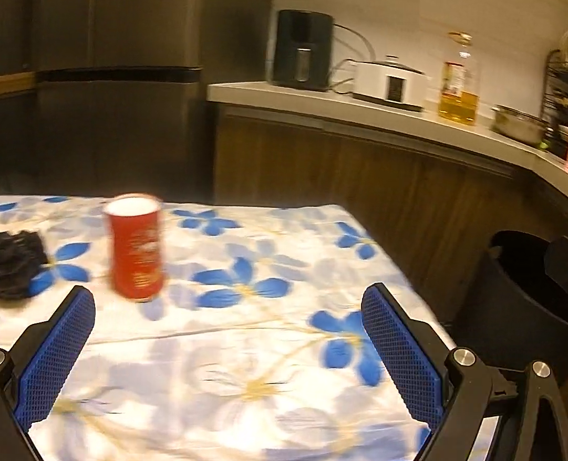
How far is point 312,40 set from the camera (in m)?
1.020

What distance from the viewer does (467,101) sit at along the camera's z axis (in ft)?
3.220

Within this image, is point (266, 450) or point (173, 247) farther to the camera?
point (173, 247)

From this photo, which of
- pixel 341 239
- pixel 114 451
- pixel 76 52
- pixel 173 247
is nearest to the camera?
pixel 114 451

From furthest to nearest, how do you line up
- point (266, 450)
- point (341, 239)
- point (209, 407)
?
point (341, 239)
point (209, 407)
point (266, 450)

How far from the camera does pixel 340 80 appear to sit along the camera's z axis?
47.21 inches

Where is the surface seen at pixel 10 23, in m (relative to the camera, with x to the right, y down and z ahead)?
(-1.013, -0.787, 0.710)

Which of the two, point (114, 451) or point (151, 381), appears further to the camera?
point (151, 381)

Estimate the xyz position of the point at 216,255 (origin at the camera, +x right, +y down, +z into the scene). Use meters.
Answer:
(-0.078, 0.030, 0.370)

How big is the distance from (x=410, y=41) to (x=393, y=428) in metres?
1.370

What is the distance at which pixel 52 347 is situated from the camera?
0.224ft

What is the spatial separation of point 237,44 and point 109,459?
112.0 centimetres

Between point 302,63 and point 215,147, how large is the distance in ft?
1.407

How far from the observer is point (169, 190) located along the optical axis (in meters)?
0.897

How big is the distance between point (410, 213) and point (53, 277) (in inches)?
34.00

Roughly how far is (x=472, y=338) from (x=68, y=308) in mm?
394

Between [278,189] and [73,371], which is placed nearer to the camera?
[73,371]

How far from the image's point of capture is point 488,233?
0.846 metres

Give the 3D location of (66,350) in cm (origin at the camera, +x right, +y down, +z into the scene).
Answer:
(-6.4, 3.9, 7.8)

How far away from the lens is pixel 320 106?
80.7cm

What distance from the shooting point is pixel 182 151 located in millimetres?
831

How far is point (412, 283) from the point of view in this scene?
0.979 metres

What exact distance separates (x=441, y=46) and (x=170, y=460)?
1493mm
